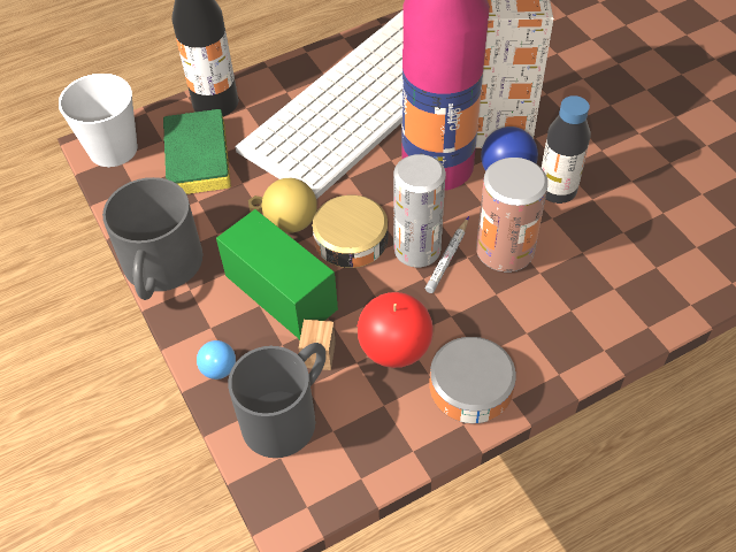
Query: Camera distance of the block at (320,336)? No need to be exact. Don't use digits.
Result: ninety-four centimetres
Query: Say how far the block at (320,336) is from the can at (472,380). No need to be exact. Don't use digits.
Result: sixteen centimetres
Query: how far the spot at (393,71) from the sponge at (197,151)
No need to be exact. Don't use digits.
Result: twenty-eight centimetres
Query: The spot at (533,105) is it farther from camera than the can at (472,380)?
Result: yes
